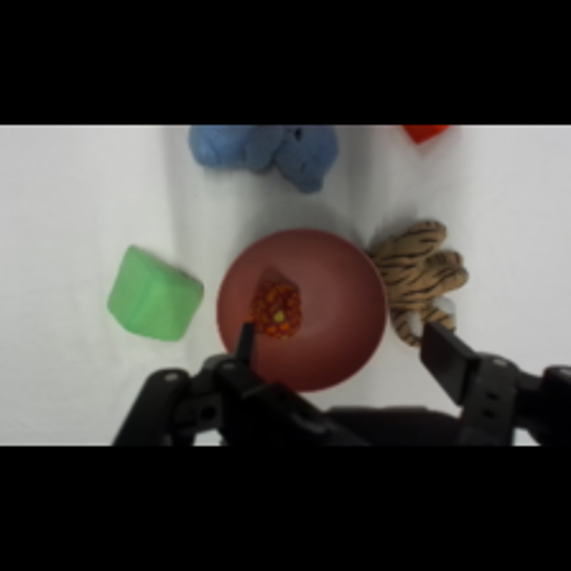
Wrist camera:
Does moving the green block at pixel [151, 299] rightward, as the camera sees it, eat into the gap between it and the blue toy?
Yes
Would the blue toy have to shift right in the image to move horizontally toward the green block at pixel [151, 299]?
No
